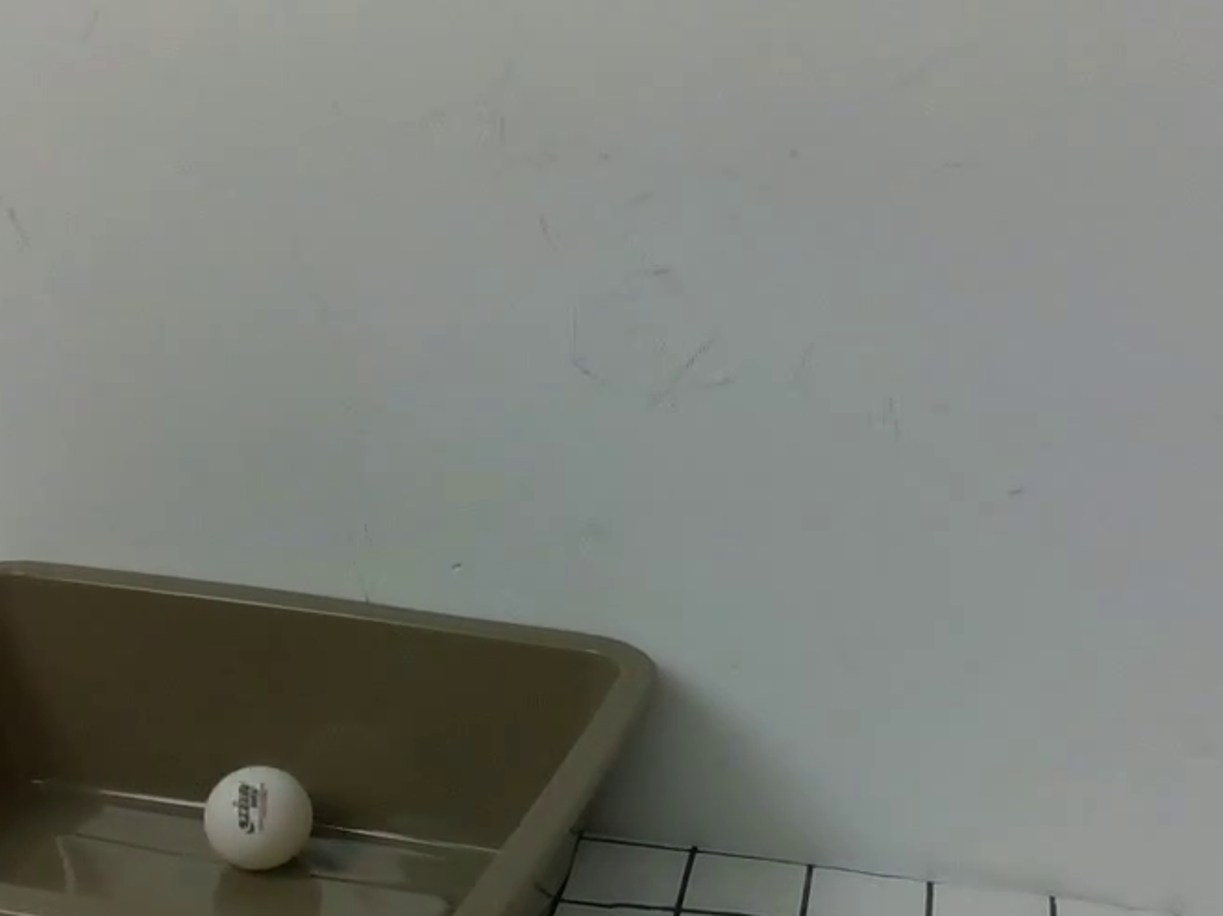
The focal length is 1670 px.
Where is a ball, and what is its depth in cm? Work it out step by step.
Position in the image: (259, 805)
Edges: (221, 855), (295, 781)
Apparent size = sqrt((295 - 221)**2 + (855 - 781)**2) = 105 px
Physical size ~ 4.0 cm
Depth = focal length * physical size / apparent size = 1670 * 4.0 / 105 = 63.6 cm
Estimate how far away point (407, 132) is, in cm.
58.9
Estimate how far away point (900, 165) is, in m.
0.558
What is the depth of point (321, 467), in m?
0.659
